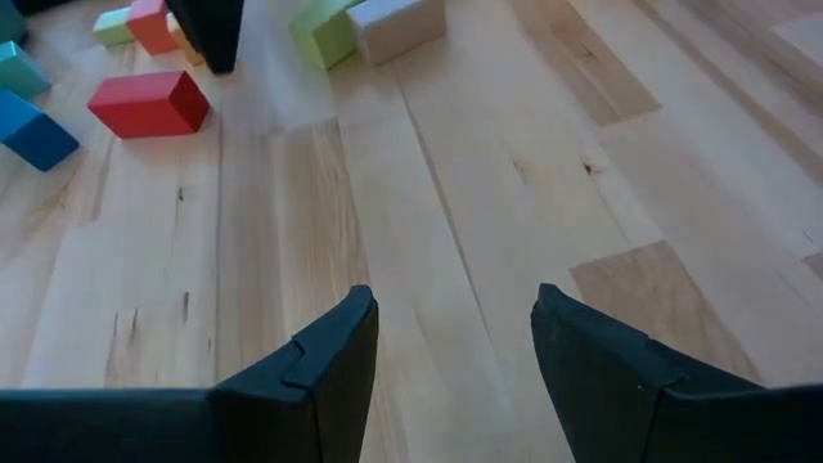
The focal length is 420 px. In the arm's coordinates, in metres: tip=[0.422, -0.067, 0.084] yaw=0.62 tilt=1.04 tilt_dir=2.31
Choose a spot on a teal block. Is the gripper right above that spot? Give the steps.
Teal block: at (23, 79)
Where the gripper would land: (474, 394)
Gap right in the picture ≈ -0.332 m
Gap up in the picture ≈ 0.247 m
Picture right, in the arm's axes = (cos(yaw), sin(yaw)) = (cos(0.62), sin(0.62)) = (0.814, 0.581)
Picture up, in the arm's axes = (-sin(yaw), cos(yaw)) = (-0.581, 0.814)
Move = gap right × picture right + gap up × picture up = -0.332 × (0.814, 0.581) + 0.247 × (-0.581, 0.814) = (-0.414, 0.008) m
Target = tip + move = (0.422, -0.067) + (-0.414, 0.008) = (0.008, -0.059) m
Distance to move = √((-0.414)² + 0.008²) = 0.414 m
Lined up (within 0.02 m)? 0.414 ≥ 0.02, so no
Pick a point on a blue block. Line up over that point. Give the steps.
Blue block: at (32, 135)
Where the gripper would land: (474, 394)
Gap right in the picture ≈ -0.269 m
Gap up in the picture ≈ 0.164 m
Picture right, in the arm's axes = (cos(yaw), sin(yaw)) = (cos(0.62), sin(0.62)) = (0.814, 0.581)
Picture up, in the arm's axes = (-sin(yaw), cos(yaw)) = (-0.581, 0.814)
Move = gap right × picture right + gap up × picture up = -0.269 × (0.814, 0.581) + 0.164 × (-0.581, 0.814) = (-0.314, -0.023) m
Target = tip + move = (0.422, -0.067) + (-0.314, -0.023) = (0.108, -0.090) m
Distance to move = √((-0.314)² + (-0.023)²) = 0.315 m
Lined up before moving (within 0.02 m)? 0.315 ≥ 0.02, so no
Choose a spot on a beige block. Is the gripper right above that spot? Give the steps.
Beige block: at (395, 25)
Where the gripper would land: (474, 394)
Gap right in the picture ≈ -0.029 m
Gap up in the picture ≈ 0.224 m
Picture right, in the arm's axes = (cos(yaw), sin(yaw)) = (cos(0.62), sin(0.62)) = (0.814, 0.581)
Picture up, in the arm's axes = (-sin(yaw), cos(yaw)) = (-0.581, 0.814)
Move = gap right × picture right + gap up × picture up = -0.029 × (0.814, 0.581) + 0.224 × (-0.581, 0.814) = (-0.154, 0.165) m
Target = tip + move = (0.422, -0.067) + (-0.154, 0.165) = (0.268, 0.098) m
Distance to move = √((-0.154)² + 0.165²) = 0.226 m
Lined up (within 0.02 m)? 0.226 ≥ 0.02, so no
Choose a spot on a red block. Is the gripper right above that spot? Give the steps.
Red block: at (149, 104)
Where the gripper would land: (474, 394)
Gap right in the picture ≈ -0.186 m
Gap up in the picture ≈ 0.173 m
Picture right, in the arm's axes = (cos(yaw), sin(yaw)) = (cos(0.62), sin(0.62)) = (0.814, 0.581)
Picture up, in the arm's axes = (-sin(yaw), cos(yaw)) = (-0.581, 0.814)
Move = gap right × picture right + gap up × picture up = -0.186 × (0.814, 0.581) + 0.173 × (-0.581, 0.814) = (-0.252, 0.033) m
Target = tip + move = (0.422, -0.067) + (-0.252, 0.033) = (0.170, -0.034) m
Distance to move = √((-0.252)² + 0.033²) = 0.254 m
Lined up (within 0.02 m)? 0.254 ≥ 0.02, so no
